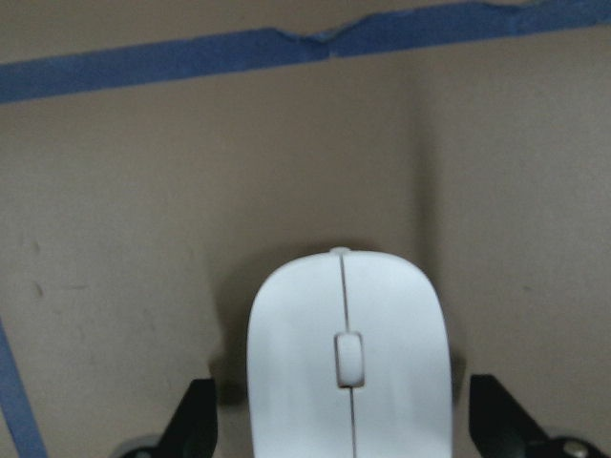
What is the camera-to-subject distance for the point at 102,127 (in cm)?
12.5

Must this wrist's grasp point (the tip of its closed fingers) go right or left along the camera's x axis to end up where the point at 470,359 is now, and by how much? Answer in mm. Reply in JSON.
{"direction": "right", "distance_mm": 42}

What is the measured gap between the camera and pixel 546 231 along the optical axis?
0.445 ft

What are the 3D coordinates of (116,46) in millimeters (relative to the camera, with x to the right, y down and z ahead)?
(-51, -49, 119)

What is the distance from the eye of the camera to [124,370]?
0.15m

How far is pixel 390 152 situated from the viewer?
0.13m

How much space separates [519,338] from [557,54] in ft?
0.29

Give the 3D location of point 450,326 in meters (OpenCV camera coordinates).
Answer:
(0.046, 0.032, 0.144)

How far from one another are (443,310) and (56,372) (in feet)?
0.42

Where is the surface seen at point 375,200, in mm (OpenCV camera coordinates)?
(20, -8, 132)

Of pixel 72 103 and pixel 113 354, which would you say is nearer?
pixel 72 103

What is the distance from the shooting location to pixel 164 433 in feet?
0.37

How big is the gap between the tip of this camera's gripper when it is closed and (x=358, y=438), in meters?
0.03

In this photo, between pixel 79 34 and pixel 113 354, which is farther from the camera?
pixel 113 354

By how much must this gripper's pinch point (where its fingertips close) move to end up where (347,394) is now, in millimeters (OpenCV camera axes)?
(0, -11, -34)

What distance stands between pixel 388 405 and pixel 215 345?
0.188ft

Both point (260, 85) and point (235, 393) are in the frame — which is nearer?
point (260, 85)

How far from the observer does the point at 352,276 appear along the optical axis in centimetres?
12.6

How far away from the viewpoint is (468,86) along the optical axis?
0.12 meters

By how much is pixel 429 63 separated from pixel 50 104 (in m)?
0.10

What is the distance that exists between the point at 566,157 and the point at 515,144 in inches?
0.64

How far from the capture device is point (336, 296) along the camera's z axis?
0.12 m

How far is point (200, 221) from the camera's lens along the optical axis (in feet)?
0.44
